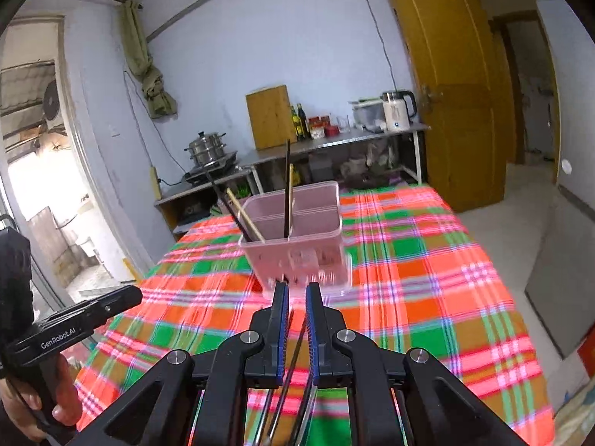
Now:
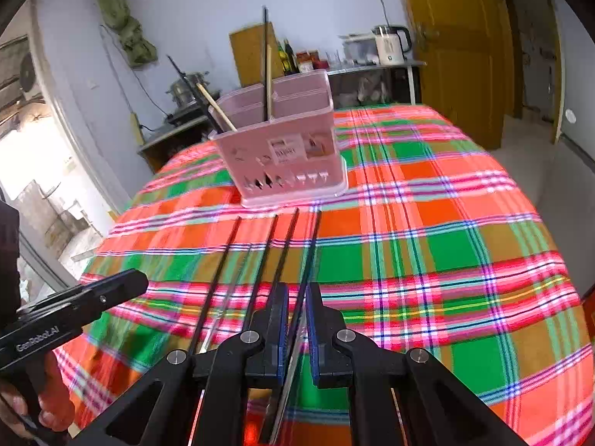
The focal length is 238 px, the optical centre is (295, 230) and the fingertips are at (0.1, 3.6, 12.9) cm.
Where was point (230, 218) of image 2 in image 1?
[253, 307]
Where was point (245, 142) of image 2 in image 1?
[269, 251]
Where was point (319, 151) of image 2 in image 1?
[328, 261]
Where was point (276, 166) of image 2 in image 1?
[293, 270]
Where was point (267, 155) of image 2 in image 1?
[286, 261]
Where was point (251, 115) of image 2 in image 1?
[274, 224]
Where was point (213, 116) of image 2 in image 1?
[240, 221]
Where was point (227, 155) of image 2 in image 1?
[253, 258]
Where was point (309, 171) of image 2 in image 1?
[320, 275]
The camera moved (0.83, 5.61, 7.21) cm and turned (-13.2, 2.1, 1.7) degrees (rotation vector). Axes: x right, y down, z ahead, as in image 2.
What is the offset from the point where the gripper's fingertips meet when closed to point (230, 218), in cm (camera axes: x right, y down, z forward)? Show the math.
Same point in image 1: (253, 307)
Lens distortion: too large to triangulate
Depth by eye ≈ 31.2 cm
Right of the camera ≈ -8.8 cm
Down from the camera ≈ -1.7 cm
From the fingertips = (right, down, depth) - fingertips = (-8.8, -1.7, 31.2) - (0.1, 3.6, 12.9) = (-8.9, -5.3, 18.3) cm
Would closing now pinch that exact spot? no
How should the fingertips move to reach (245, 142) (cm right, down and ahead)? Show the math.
Same point in image 1: (269, 251)
Lens distortion: too large to triangulate
Depth by eye ≈ 25.2 cm
Right of the camera ≈ -5.6 cm
Down from the camera ≈ -10.1 cm
From the fingertips = (right, down, depth) - fingertips = (-5.6, -10.1, 25.2) - (0.1, 3.6, 12.9) = (-5.7, -13.7, 12.3) cm
Would closing now pinch that exact spot? no
